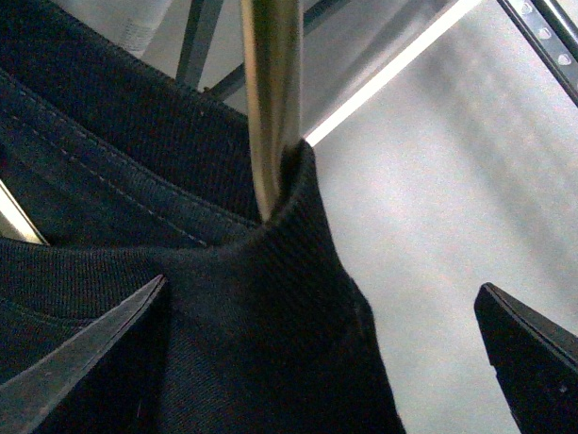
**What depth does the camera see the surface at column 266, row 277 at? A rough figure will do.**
70mm

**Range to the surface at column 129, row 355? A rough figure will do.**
76mm

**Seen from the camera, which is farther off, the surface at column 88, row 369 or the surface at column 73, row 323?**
The surface at column 73, row 323

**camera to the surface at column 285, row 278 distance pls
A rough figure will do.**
69mm

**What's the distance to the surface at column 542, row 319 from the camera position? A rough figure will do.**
83mm

